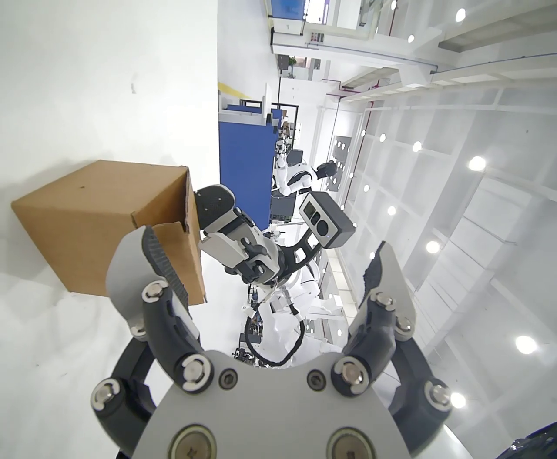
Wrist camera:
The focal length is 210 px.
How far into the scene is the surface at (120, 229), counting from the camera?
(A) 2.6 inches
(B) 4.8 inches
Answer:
B
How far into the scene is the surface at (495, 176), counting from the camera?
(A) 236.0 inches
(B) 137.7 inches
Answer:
B
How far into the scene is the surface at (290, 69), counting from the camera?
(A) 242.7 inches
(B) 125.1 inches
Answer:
A
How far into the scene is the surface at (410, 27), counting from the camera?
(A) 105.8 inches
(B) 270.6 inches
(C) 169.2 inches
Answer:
C
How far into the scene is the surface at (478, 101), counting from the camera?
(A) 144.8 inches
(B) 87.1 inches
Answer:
A
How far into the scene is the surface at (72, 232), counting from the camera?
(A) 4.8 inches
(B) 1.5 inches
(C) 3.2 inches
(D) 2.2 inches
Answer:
A
